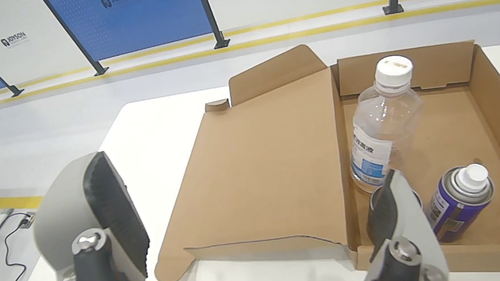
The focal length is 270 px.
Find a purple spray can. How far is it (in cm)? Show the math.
Location: (458, 200)
Endpoints: (438, 183), (476, 216)
Apparent span = √((476 − 438)² + (216 − 183)²) = 50 px
Actual span ≈ 4.5 cm
Distance from the camera = focal length × actual span ÷ apparent span = 270 × 4.5 ÷ 50 = 24.3 cm
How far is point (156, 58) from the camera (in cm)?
263.6
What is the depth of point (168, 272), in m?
0.36
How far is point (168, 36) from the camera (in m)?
2.56
